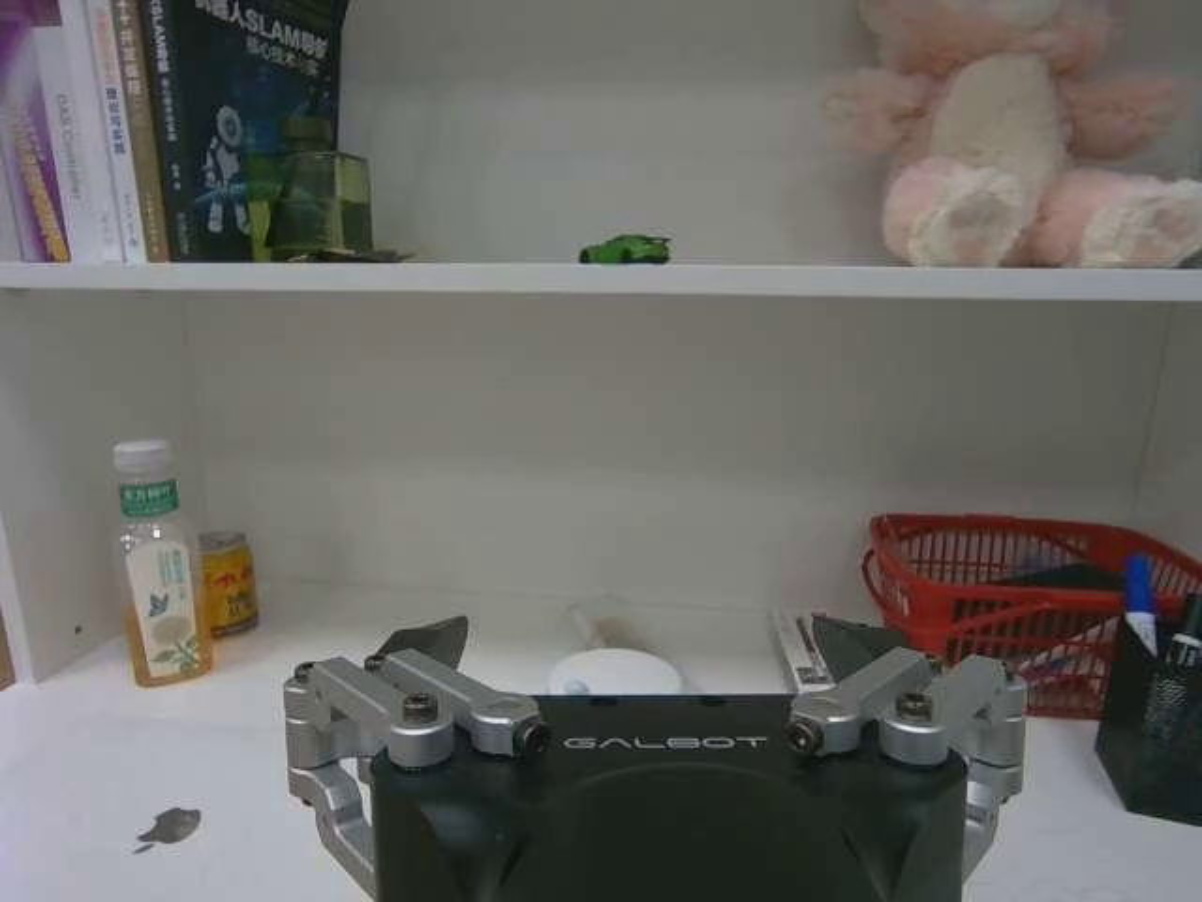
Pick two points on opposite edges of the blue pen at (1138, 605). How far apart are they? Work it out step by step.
True span ≈ 6.0 cm
Endpoints: (1134, 555), (1142, 641)
Span in the image = √((1142 - 1134)² + (641 - 555)²) = 86 px
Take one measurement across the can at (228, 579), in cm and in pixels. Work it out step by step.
True span ≈ 9.6 cm
Endpoints: (222, 532), (235, 633)
Span in the image = √((235 - 222)² + (633 - 532)²) = 102 px
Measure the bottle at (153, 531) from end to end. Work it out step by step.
True span ≈ 20.4 cm
Endpoints: (140, 442), (175, 682)
Span in the image = √((175 - 140)² + (682 - 442)²) = 243 px
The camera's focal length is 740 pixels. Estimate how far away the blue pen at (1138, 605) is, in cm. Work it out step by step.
Distance = focal length · true span / span in the image = 740 · 6.0 / 86 = 51.6 cm
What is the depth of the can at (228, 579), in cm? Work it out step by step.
Distance = focal length · true span / span in the image = 740 · 9.6 / 102 = 69.6 cm
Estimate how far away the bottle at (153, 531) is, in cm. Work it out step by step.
Distance = focal length · true span / span in the image = 740 · 20.4 / 243 = 62.1 cm
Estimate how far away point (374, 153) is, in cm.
71.0
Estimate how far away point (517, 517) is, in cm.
77.9
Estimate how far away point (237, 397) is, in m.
0.79
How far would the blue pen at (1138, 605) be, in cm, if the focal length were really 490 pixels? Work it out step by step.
Distance = focal length · true span / span in the image = 490 · 6.0 / 86 = 34.2 cm
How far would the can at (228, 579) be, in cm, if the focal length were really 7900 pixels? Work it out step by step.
Distance = focal length · true span / span in the image = 7900 · 9.6 / 102 = 743.5 cm
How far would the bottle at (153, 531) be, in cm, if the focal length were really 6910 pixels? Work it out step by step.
Distance = focal length · true span / span in the image = 6910 · 20.4 / 243 = 580.1 cm
